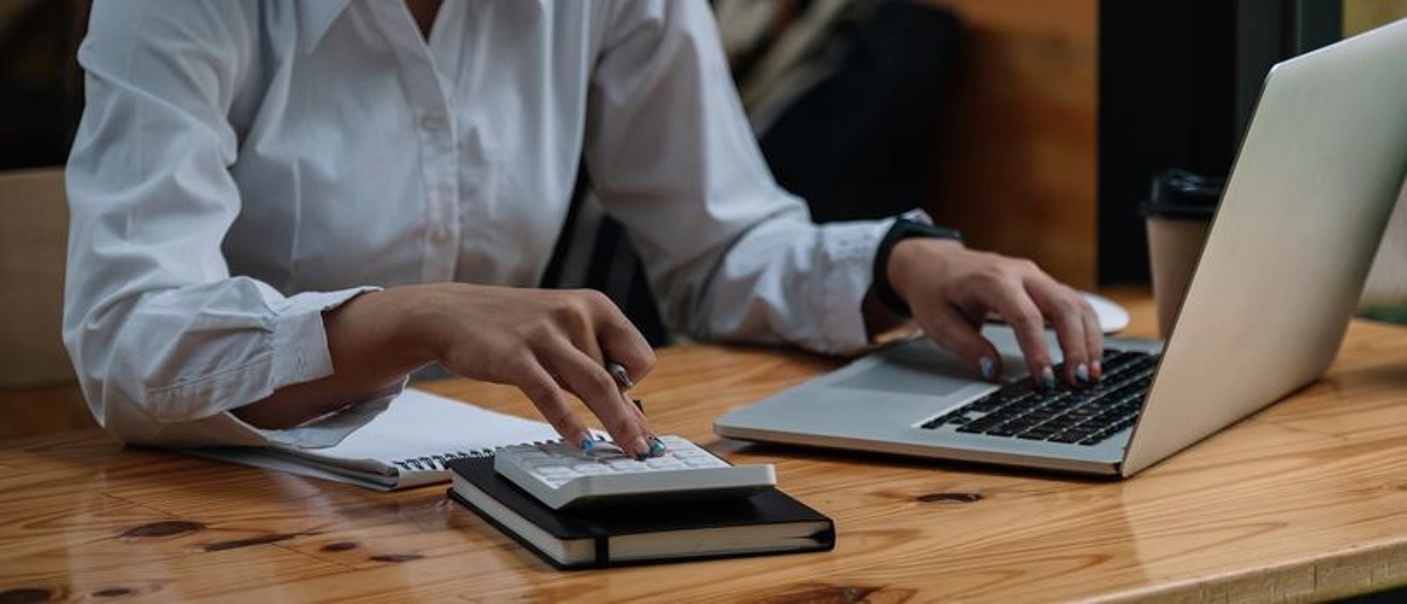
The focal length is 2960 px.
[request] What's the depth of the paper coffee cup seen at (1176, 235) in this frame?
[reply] Its depth is about 198.2 centimeters.
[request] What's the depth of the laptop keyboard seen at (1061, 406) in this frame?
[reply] Its depth is about 172.7 centimeters.
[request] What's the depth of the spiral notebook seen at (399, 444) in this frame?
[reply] Its depth is about 168.0 centimeters.
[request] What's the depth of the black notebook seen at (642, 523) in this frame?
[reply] Its depth is about 144.5 centimeters.
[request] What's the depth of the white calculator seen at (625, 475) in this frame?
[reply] Its depth is about 145.0 centimeters.
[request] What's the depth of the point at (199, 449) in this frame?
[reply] Its depth is about 172.0 centimeters.
